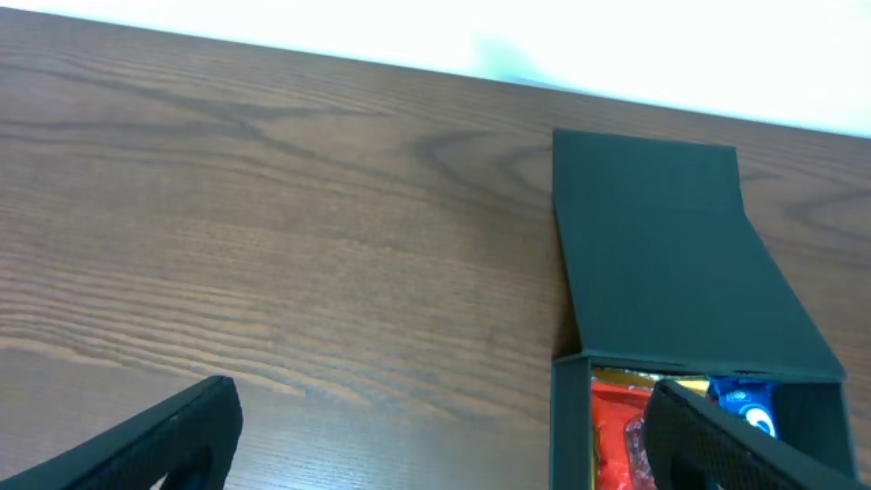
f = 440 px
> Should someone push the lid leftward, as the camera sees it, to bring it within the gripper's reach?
yes
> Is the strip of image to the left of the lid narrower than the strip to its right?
no
